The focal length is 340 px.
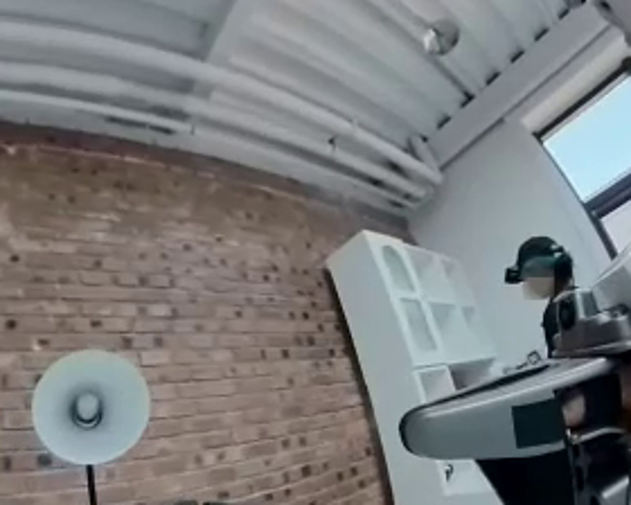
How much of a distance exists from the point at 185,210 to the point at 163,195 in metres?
0.121

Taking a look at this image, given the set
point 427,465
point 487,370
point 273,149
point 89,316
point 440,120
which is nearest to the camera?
point 89,316

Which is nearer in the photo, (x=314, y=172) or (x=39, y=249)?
(x=39, y=249)

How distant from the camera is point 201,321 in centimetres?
116.7

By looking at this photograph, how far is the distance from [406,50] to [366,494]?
2.395 m

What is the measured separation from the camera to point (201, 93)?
5.332 ft

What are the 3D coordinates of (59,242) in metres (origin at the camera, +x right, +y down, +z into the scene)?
(-0.847, -0.078, 0.954)

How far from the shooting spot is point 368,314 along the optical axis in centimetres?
156.2

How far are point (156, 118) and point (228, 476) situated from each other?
1504mm

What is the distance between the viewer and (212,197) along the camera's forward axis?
1.593 m

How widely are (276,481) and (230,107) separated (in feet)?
5.673

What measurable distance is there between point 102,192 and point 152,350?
691 mm

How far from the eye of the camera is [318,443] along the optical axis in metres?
1.225

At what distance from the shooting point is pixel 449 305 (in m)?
1.910

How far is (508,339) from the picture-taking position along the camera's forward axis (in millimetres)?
2260

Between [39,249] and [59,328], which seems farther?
[39,249]

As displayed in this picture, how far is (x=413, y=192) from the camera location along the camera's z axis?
2.653 meters

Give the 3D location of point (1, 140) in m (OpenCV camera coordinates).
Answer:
(-1.189, -0.544, 1.005)

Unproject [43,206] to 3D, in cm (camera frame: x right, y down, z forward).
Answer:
(-93.8, -22.2, 98.4)

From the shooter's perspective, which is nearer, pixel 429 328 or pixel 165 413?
pixel 165 413

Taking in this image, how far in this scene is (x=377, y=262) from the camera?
157.8cm

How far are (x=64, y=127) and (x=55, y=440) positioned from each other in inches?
59.15

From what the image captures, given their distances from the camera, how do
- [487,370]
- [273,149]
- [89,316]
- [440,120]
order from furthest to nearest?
[440,120] > [487,370] > [273,149] > [89,316]
